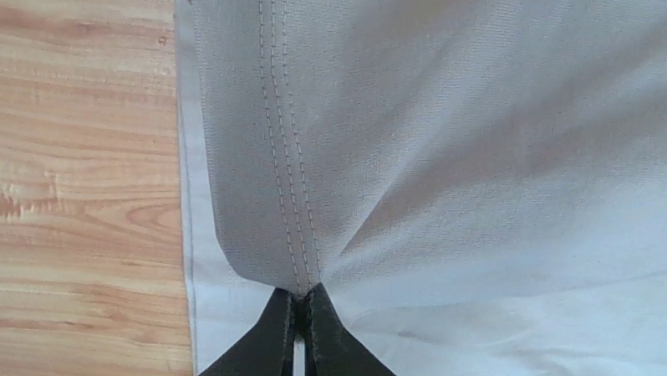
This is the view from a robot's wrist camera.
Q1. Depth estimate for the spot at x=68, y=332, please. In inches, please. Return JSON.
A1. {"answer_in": 11.3}

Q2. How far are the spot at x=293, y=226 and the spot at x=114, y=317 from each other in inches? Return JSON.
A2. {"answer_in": 6.9}

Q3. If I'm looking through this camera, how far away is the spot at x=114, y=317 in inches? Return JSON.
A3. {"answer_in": 11.0}

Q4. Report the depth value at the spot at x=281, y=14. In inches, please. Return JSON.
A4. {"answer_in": 7.1}

